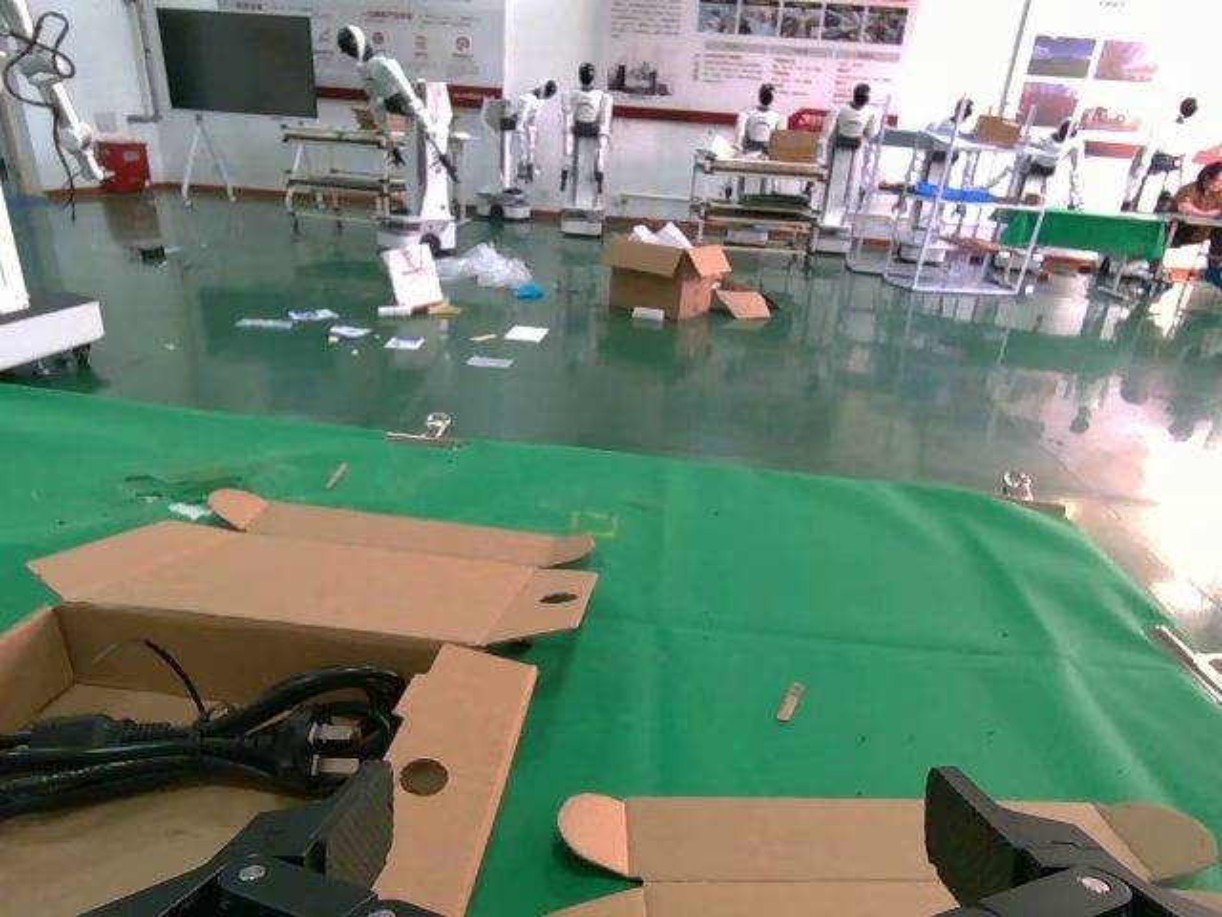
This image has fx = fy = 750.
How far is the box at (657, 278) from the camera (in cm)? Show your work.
Real size ≈ 58.2 cm
Edges: (611, 274), (714, 284)
Apparent size = sqrt((714 - 611)^2 + (284 - 274)^2) = 103 px
Depth = focal length * real size / apparent size = 750 * 58.2 / 103 = 423.8 cm
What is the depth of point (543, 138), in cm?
587.8
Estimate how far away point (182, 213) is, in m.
5.64
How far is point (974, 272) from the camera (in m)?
5.35
